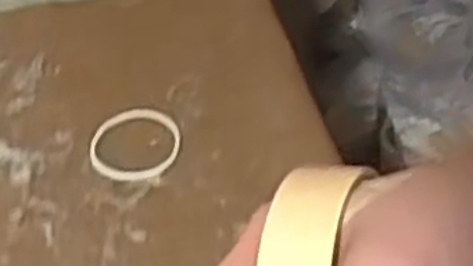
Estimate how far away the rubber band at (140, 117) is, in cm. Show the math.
Edges: (89, 145), (181, 145)
Real size ≈ 4.2 cm
Size in pixels = 181 - 89 = 92 px
Focal length ≈ 940 px
Depth = focal length * real size / size in pixels = 940 * 4.2 / 92 = 42.9 cm
